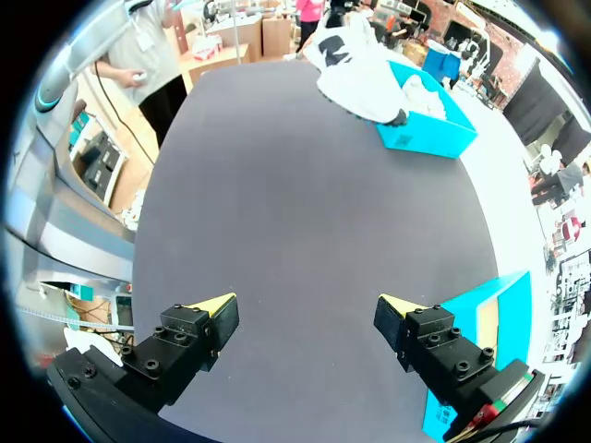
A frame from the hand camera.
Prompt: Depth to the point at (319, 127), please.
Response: 47.0 cm

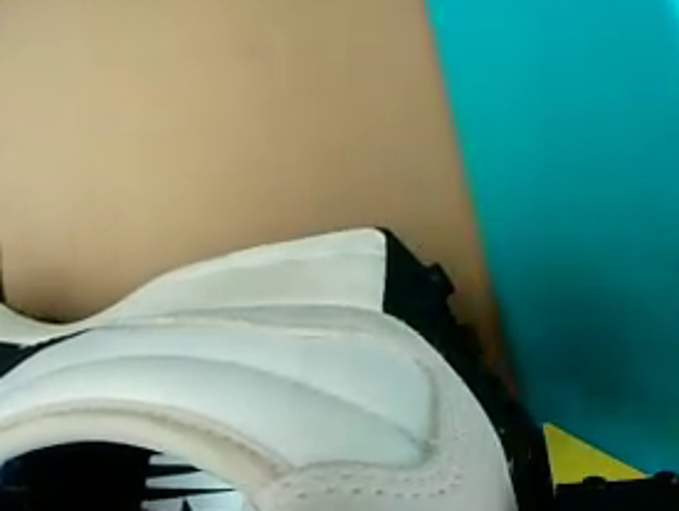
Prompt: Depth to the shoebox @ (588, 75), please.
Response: 9.4 cm

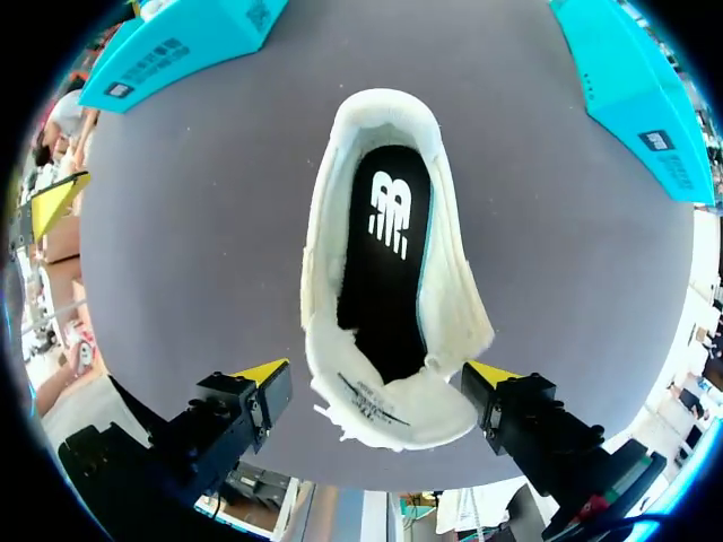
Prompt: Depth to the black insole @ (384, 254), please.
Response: 16.5 cm

